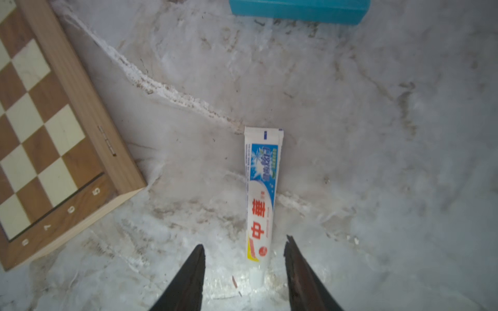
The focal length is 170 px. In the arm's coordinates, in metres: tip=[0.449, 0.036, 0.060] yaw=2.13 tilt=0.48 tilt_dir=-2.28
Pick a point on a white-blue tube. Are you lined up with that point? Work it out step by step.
White-blue tube: at (262, 188)
Where the gripper would land: (252, 233)
Gap right in the picture ≈ 0.006 m
Gap up in the picture ≈ 0.028 m
Picture right, in the arm's axes = (cos(yaw), sin(yaw)) = (cos(2.13), sin(2.13)) = (-0.531, 0.848)
Picture up, in the arm's axes = (-sin(yaw), cos(yaw)) = (-0.848, -0.531)
Move = gap right × picture right + gap up × picture up = 0.006 × (-0.531, 0.848) + 0.028 × (-0.848, -0.531) = (-0.027, -0.010) m
Goal = tip + move = (0.449, 0.036) + (-0.027, -0.010) = (0.422, 0.026) m
Distance to move = √((-0.027)² + (-0.010)²) = 0.029 m
Lined up (within 0.02 m)? 0.029 ≥ 0.02, so no
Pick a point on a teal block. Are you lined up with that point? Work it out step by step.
Teal block: at (298, 11)
Where the gripper would land: (252, 233)
Gap right in the picture ≈ 0.031 m
Gap up in the picture ≈ 0.141 m
Picture right, in the arm's axes = (cos(yaw), sin(yaw)) = (cos(2.13), sin(2.13)) = (-0.531, 0.848)
Picture up, in the arm's axes = (-sin(yaw), cos(yaw)) = (-0.848, -0.531)
Move = gap right × picture right + gap up × picture up = 0.031 × (-0.531, 0.848) + 0.141 × (-0.848, -0.531) = (-0.136, -0.049) m
Goal = tip + move = (0.449, 0.036) + (-0.136, -0.049) = (0.313, -0.013) m
Distance to move = √((-0.136)² + (-0.049)²) = 0.145 m
Lined up (within 0.02 m)? 0.145 ≥ 0.02, so no
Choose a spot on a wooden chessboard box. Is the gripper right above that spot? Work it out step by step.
Wooden chessboard box: at (49, 134)
Where the gripper would land: (252, 233)
Gap right in the picture ≈ -0.144 m
Gap up in the picture ≈ 0.063 m
Picture right, in the arm's axes = (cos(yaw), sin(yaw)) = (cos(2.13), sin(2.13)) = (-0.531, 0.848)
Picture up, in the arm's axes = (-sin(yaw), cos(yaw)) = (-0.848, -0.531)
Move = gap right × picture right + gap up × picture up = -0.144 × (-0.531, 0.848) + 0.063 × (-0.848, -0.531) = (0.023, -0.156) m
Goal = tip + move = (0.449, 0.036) + (0.023, -0.156) = (0.472, -0.120) m
Distance to move = √(0.023² + (-0.156)²) = 0.158 m
Lined up (within 0.02 m)? 0.158 ≥ 0.02, so no
